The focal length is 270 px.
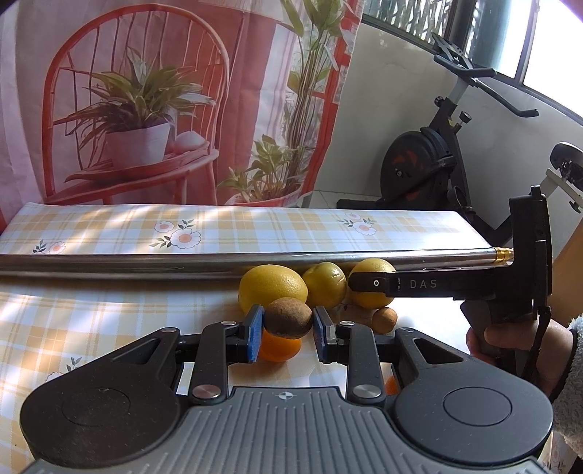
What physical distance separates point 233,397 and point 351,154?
148.2 cm

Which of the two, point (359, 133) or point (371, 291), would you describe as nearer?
point (371, 291)

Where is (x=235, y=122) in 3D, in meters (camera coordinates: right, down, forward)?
(-0.127, -0.314, 0.631)

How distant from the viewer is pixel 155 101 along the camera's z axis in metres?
0.433

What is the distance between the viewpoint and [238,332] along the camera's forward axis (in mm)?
110

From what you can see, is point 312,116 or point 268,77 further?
point 312,116

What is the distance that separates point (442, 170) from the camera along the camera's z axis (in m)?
0.992

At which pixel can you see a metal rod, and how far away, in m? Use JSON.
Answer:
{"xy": [146, 264], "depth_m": 0.248}

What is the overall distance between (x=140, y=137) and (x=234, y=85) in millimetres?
252

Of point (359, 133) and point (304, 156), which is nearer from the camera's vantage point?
point (304, 156)

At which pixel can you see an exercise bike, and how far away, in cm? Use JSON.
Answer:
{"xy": [430, 164], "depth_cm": 104.3}

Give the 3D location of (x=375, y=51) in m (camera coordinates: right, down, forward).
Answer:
(0.446, -0.975, 1.054)

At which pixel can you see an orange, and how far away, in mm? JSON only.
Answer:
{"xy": [279, 350], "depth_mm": 210}

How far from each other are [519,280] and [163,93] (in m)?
0.595

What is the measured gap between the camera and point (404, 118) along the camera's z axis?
4.274 ft

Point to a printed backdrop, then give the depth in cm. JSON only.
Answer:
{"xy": [164, 109], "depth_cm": 45.8}

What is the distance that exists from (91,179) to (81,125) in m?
0.115

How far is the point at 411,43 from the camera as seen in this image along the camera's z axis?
3.379 ft

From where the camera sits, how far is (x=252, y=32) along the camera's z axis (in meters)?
0.476

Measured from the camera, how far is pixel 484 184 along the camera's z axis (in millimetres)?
1024

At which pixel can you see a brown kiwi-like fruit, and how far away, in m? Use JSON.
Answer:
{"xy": [288, 316], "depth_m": 0.141}

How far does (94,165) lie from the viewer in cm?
41.5
